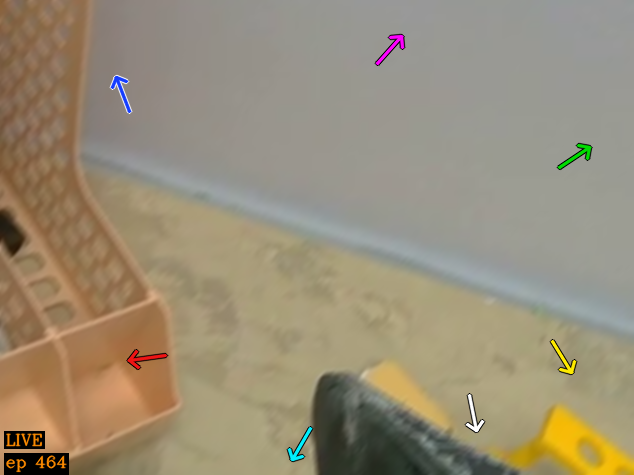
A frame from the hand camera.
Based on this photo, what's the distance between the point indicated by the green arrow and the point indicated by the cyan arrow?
Approximately 350 mm.

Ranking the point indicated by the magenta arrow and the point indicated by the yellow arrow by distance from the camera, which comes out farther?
The point indicated by the yellow arrow.

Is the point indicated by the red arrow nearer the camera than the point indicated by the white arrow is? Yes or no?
Yes.

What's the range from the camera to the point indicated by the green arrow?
Approximately 782 mm.

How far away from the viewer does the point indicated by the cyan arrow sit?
Approximately 671 mm.

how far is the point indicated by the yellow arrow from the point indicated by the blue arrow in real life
Approximately 490 mm.

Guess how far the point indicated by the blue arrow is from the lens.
Approximately 705 mm.

